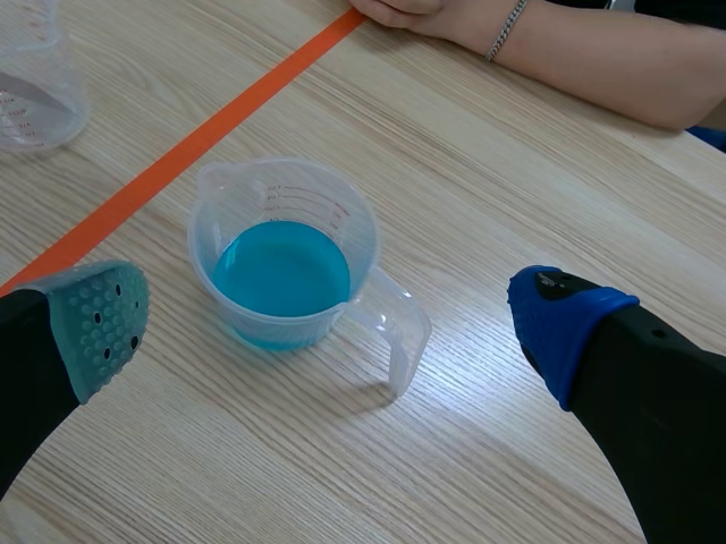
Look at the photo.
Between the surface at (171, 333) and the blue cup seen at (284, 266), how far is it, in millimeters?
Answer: 79
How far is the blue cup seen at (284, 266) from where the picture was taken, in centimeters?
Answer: 28.2
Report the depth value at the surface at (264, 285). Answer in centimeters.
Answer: 27.6
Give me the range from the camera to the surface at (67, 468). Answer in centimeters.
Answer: 22.9
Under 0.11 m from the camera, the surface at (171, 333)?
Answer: no
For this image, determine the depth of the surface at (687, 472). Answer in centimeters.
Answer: 6.5
